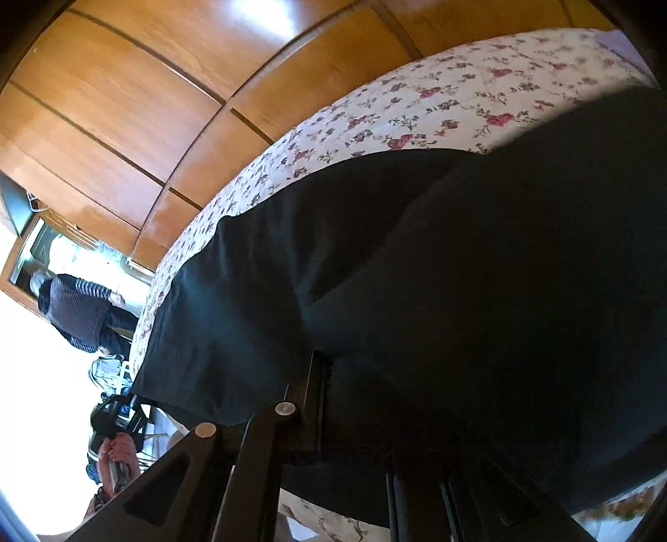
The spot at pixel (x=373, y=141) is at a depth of 0.238 metres.
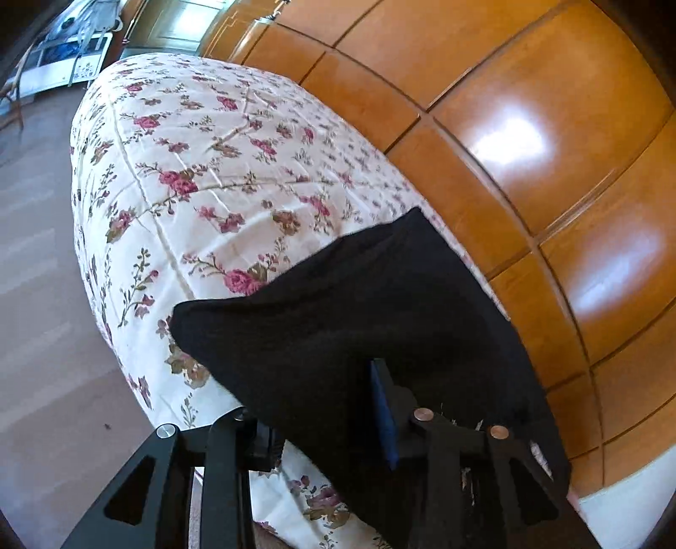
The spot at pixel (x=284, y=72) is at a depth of 0.569 metres.
